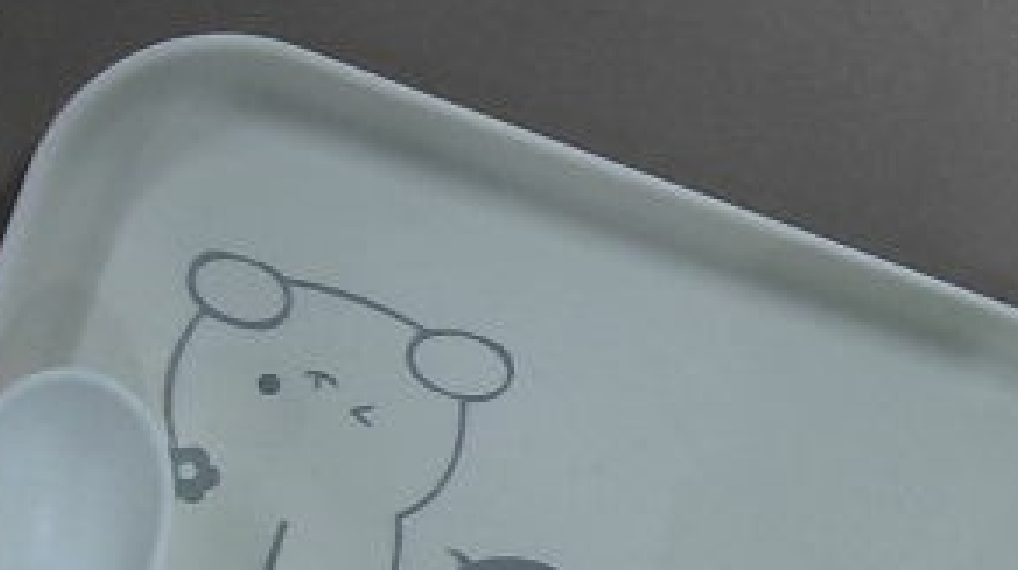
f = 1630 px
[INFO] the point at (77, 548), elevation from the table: 1.6 centimetres
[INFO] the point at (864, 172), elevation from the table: 0.0 centimetres
